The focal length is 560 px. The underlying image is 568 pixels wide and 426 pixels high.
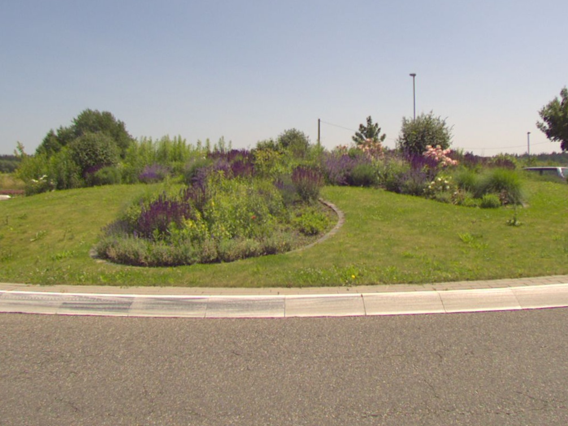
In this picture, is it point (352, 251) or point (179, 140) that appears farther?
point (179, 140)

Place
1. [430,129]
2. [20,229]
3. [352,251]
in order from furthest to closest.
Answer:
1. [430,129]
2. [20,229]
3. [352,251]

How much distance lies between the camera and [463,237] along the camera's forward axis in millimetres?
8405

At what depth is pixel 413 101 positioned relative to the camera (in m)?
39.9

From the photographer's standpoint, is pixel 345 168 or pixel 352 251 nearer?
pixel 352 251

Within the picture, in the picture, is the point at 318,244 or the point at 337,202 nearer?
the point at 318,244

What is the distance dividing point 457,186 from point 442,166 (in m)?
0.52

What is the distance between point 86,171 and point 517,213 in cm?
1318

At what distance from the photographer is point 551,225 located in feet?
30.6

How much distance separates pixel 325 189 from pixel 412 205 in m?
1.86

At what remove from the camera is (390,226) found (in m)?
9.33

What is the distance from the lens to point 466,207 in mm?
11000

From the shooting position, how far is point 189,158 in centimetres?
1723

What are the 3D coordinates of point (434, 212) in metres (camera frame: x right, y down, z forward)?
(2.74, -0.02, 10.32)

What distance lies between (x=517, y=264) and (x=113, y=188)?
37.8 feet

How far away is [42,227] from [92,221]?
93cm

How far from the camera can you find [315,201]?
11.1 m

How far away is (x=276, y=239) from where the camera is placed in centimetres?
792

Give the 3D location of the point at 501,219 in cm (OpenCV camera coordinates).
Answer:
(371, 10, 968)

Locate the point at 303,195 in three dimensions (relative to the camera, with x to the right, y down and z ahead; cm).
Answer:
(39, -35, 1144)

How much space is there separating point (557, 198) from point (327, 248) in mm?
6484

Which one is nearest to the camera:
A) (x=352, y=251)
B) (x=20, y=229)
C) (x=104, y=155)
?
(x=352, y=251)

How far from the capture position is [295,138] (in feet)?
75.4
